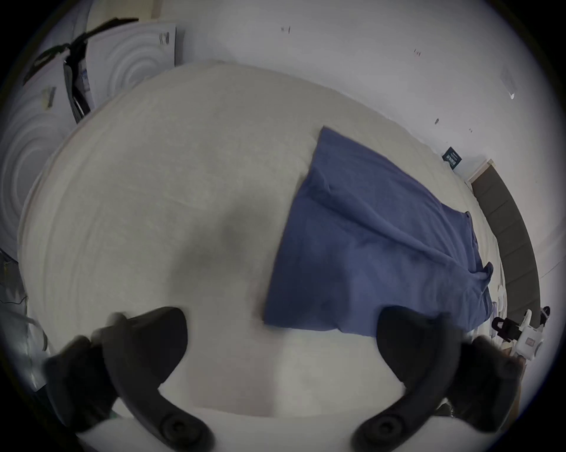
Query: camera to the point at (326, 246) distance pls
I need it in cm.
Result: I'd estimate 16.8 cm.
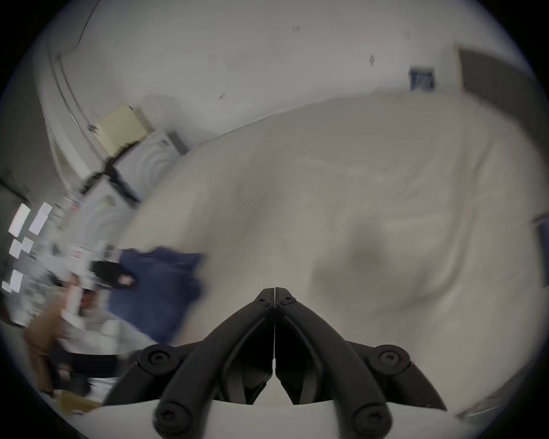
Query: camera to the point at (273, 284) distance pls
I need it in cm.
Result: I'd estimate 22.6 cm.
